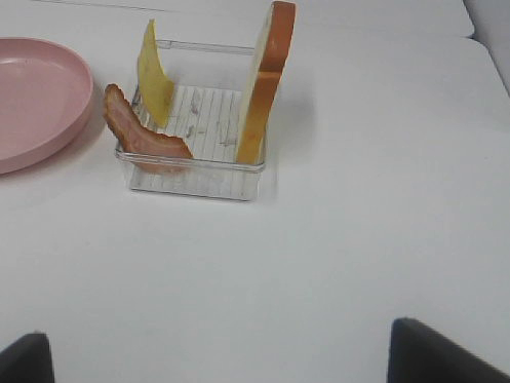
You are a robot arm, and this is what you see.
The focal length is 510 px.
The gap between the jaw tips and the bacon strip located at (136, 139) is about 37 centimetres.
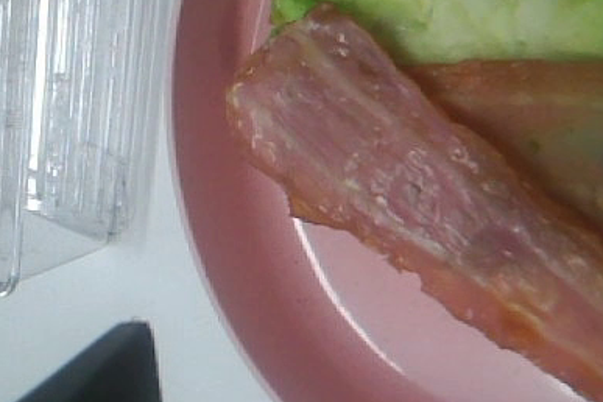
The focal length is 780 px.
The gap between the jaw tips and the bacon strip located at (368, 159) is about 8 centimetres.
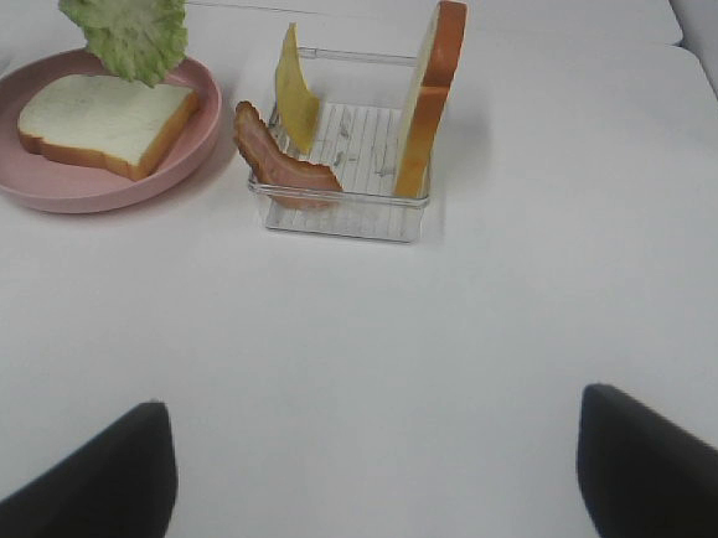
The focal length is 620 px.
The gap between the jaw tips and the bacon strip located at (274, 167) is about 37 centimetres.
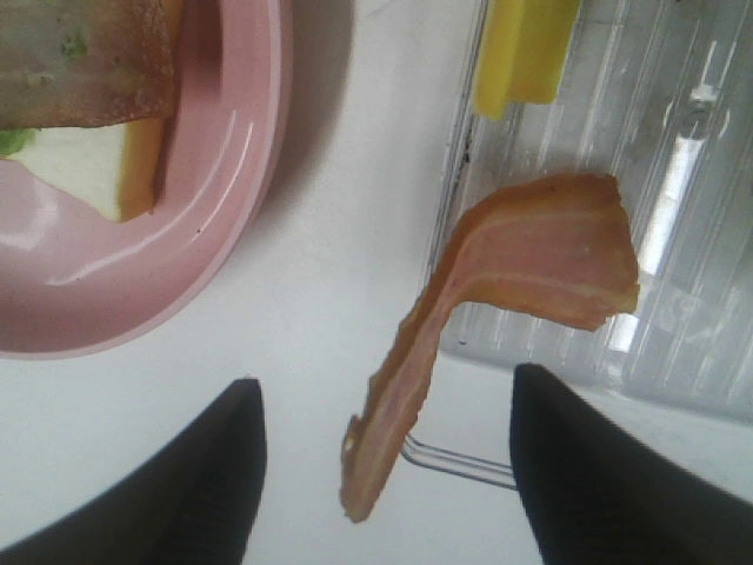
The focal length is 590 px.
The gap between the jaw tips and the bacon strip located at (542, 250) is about 8 centimetres.
